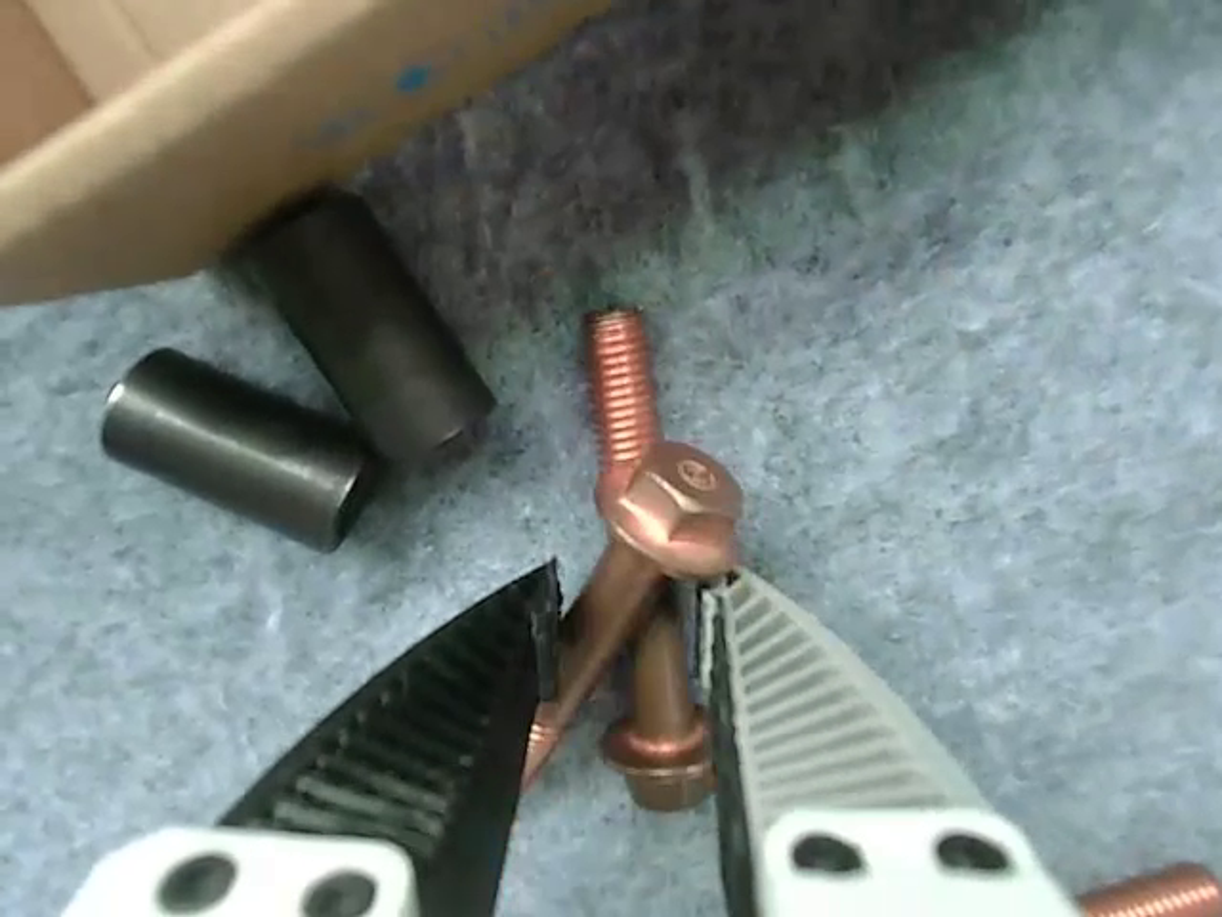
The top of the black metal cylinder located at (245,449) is 0.6 in above the work surface.
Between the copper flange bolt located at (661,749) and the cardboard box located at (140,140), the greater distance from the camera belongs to the copper flange bolt.
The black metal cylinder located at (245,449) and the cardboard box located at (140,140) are 2.1 in apart.
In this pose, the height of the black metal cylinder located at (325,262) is 0.6 in.
